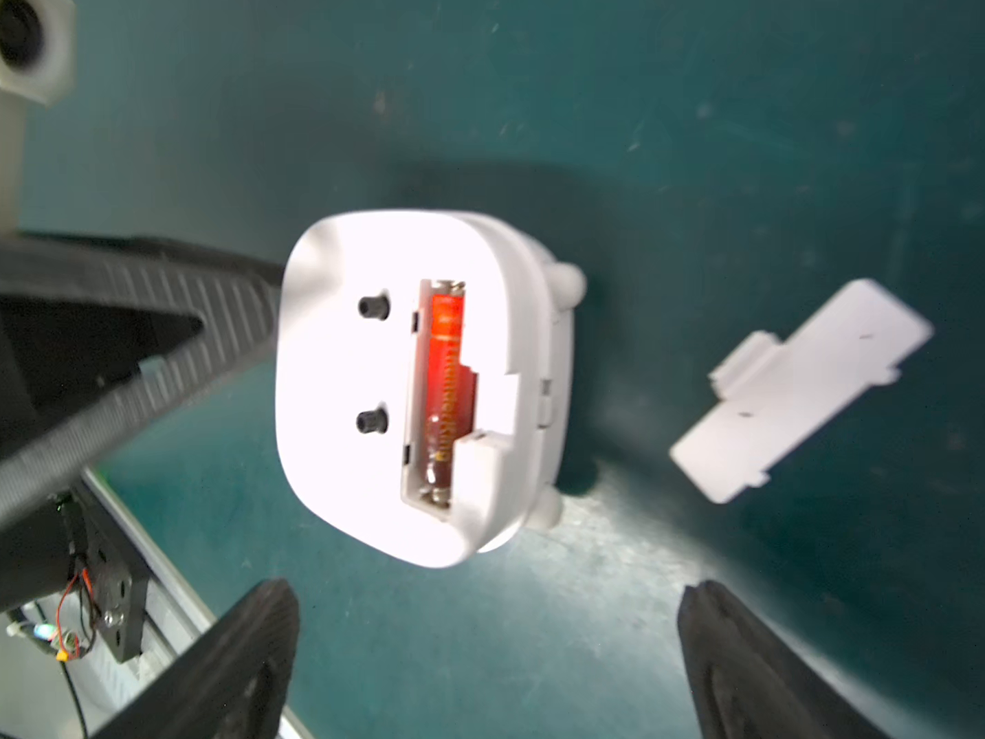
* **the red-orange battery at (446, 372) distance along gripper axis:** 43 millimetres
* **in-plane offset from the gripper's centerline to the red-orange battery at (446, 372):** left 12 millimetres; up 29 millimetres
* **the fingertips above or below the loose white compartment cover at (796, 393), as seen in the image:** below
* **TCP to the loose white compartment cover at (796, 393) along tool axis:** 35 millimetres
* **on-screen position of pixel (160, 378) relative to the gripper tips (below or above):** above
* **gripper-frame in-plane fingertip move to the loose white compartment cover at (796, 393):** right 74 millimetres; up 28 millimetres
